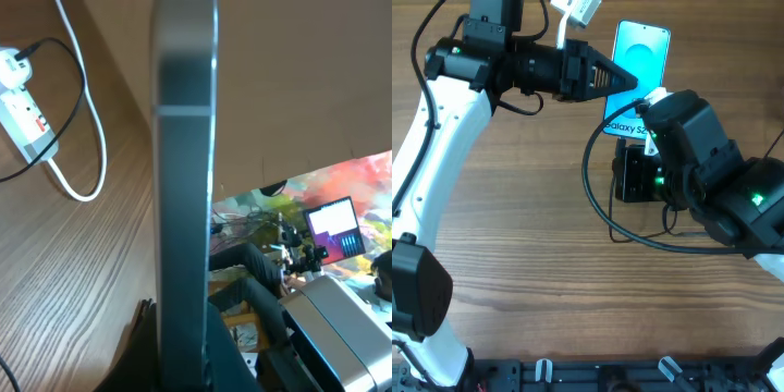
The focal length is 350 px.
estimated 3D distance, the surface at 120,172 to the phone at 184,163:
66 centimeters
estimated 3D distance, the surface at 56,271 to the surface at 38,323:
7 centimeters
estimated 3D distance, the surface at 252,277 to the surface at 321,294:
171 centimeters
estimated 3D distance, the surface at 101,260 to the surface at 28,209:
16 centimeters
